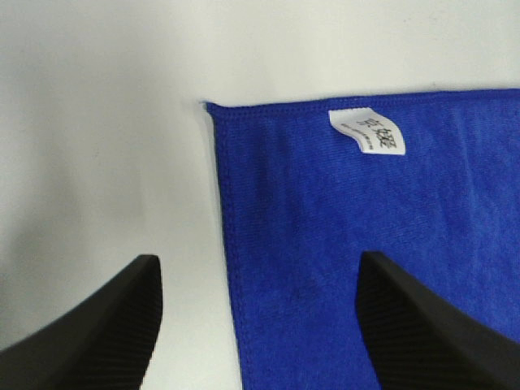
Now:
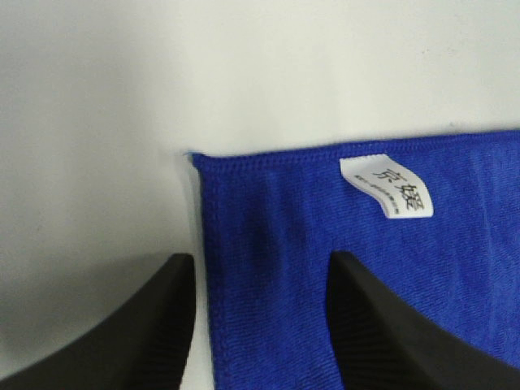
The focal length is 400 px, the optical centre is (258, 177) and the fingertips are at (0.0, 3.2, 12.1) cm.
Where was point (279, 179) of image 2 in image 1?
[277, 126]
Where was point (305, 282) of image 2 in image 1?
[301, 210]
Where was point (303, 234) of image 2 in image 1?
[298, 171]
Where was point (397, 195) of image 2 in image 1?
[373, 136]
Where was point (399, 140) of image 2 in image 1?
[382, 95]
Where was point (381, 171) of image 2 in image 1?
[363, 120]
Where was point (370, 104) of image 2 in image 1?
[356, 66]
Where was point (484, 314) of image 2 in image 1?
[466, 252]
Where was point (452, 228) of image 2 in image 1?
[435, 174]
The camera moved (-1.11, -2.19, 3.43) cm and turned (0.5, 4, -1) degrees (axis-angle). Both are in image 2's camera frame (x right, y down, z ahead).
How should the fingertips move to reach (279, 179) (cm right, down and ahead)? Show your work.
Match in image 1: (277, 126)
Lens distortion: small
Corrected for the turn = (277, 126) rotated by (-0.5, -4, 1) degrees = (250, 130)
Shift in y = 130 - 179 = -49 px
Pixels from centre = 130 - 177 = -47 px
Depth = (focal length × move down - pixels from centre × move ahead) / shift = (400 × (-2.19) - (-47) × 3.43) / (-49) = (-876 - (-161.21)) / (-49) = -714.79 / (-49) = 14.6 cm
Right of the camera = (x - centre x) × depth / focal length = (279 - 258) × 14.6 / 400 = 0.8 cm
Down from the camera = (y - centre y) × depth / focal length = (179 - 177) × 14.6 / 400 = 0.1 cm
Offset = (right, down, depth) - fingertips = (0.8, 0.1, 14.6) - (0.0, 3.2, 12.1) = (0.8, -3.1, 2.5) cm
Between the fingers? no
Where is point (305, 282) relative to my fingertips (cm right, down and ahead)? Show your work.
Match in image 1: (301, 210)
Lens distortion: small
Corrected for the turn = (301, 210) rotated by (-0.5, -4, 1) degrees = (272, 214)
Shift in y = 214 - 282 = -68 px
Pixels from centre = 214 - 177 = 37 px
Depth = (focal length × move down - pixels from centre × move ahead) / shift = (400 × (-2.19) - 37 × 3.43) / (-68) = (-876 - 126.91) / (-68) = -1002.91 / (-68) = 14.7 cm
Right of the camera = (x - centre x) × depth / focal length = (305 - 258) × 14.7 / 400 = 1.7 cm
Down from the camera = (y - centre y) × depth / focal length = (282 - 177) × 14.7 / 400 = 3.9 cm
Offset = (right, down, depth) - fingertips = (1.7, 3.9, 14.7) - (0.0, 3.2, 12.1) = (1.7, 0.7, 2.6) cm
Between the fingers? no
